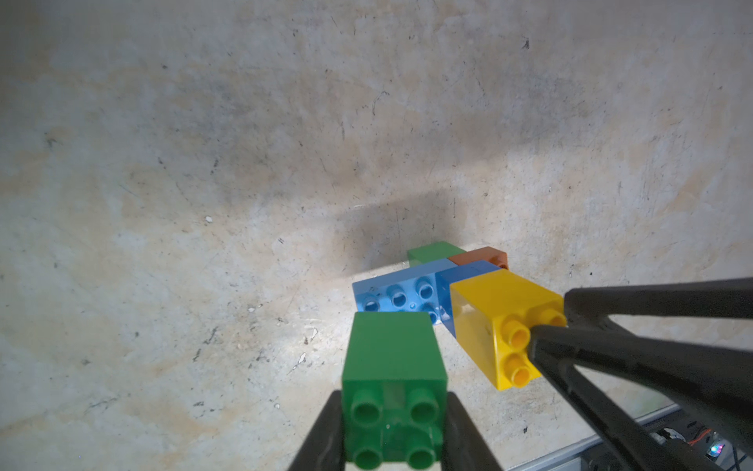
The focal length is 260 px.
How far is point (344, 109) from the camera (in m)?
0.17
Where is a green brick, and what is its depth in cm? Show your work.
Location: (393, 371)
Endpoints: (342, 390), (446, 390)
Apparent span = 446 − 342 = 104 px
Actual span ≈ 2.7 cm
Depth = focal length × actual span / apparent span = 260 × 2.7 / 104 = 6.8 cm
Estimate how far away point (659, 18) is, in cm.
21.4
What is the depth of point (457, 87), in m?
0.19
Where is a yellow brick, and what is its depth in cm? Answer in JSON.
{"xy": [500, 303], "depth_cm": 10.6}
